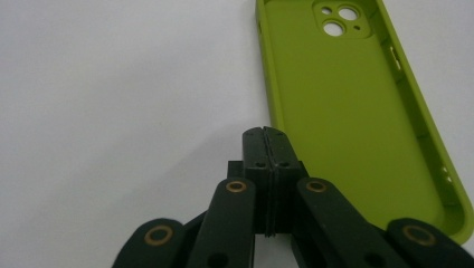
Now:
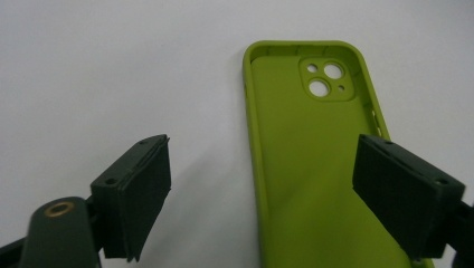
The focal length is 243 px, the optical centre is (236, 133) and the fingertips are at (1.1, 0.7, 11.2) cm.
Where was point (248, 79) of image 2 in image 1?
[262, 17]
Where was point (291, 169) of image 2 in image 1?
[307, 99]
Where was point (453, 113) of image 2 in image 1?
out of view
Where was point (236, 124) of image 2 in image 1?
[250, 60]
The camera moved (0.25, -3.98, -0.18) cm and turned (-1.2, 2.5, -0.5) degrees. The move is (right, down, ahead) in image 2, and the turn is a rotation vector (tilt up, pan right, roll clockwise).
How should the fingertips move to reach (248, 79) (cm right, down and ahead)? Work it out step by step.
Same point in image 1: (262, 17)
Lens distortion: small
With the camera's turn undone = (262, 17) rotated by (1.2, -2.5, 0.5) degrees = (253, 11)
Shift in y = 11 - 79 = -68 px
Pixels from centre = 11 - 133 = -122 px
Depth = (focal length × move down - pixels from centre × move ahead) / shift = (243 × (-3.98) - (-122) × (-0.18)) / (-68) = (-967.14 - 21.96) / (-68) = -989.1 / (-68) = 14.5 cm
Right of the camera = (x - centre x) × depth / focal length = (248 - 236) × 14.5 / 243 = 0.7 cm
Down from the camera = (y - centre y) × depth / focal length = (79 - 133) × 14.5 / 243 = -3.2 cm
From the fingertips = (right, down, depth) - fingertips = (0.7, -3.2, 14.5) - (1.1, 0.7, 11.2) = (-0.4, -3.9, 3.3) cm
Is that point where the fingertips would close? no
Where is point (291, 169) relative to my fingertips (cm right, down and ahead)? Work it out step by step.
Same point in image 1: (307, 99)
Lens distortion: small
With the camera's turn undone = (307, 99) rotated by (1.2, -2.5, 0.5) degrees = (296, 95)
Shift in y = 95 - 169 = -74 px
Pixels from centre = 95 - 133 = -38 px
Depth = (focal length × move down - pixels from centre × move ahead) / shift = (243 × (-3.98) - (-38) × (-0.18)) / (-74) = (-967.14 - 6.84) / (-74) = -973.98 / (-74) = 13.2 cm
Right of the camera = (x - centre x) × depth / focal length = (291 - 236) × 13.2 / 243 = 3.0 cm
Down from the camera = (y - centre y) × depth / focal length = (169 - 133) × 13.2 / 243 = 2.0 cm
From the fingertips = (right, down, depth) - fingertips = (3.0, 2.0, 13.2) - (1.1, 0.7, 11.2) = (1.9, 1.3, 2.0) cm
Is that point where the fingertips would close? no
